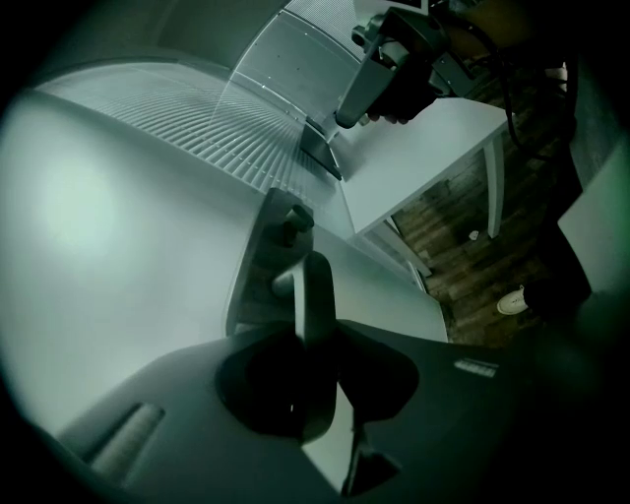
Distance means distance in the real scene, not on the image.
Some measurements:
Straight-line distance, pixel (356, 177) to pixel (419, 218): 77.6 cm.
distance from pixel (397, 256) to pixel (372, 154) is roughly 52.2 cm
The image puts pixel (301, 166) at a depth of 52.6 cm.
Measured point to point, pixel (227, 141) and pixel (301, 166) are 28.0 cm apart.
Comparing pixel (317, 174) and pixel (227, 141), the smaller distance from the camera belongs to pixel (227, 141).
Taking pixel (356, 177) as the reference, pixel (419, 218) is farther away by 43.3 cm.
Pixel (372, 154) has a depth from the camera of 54.3 cm.
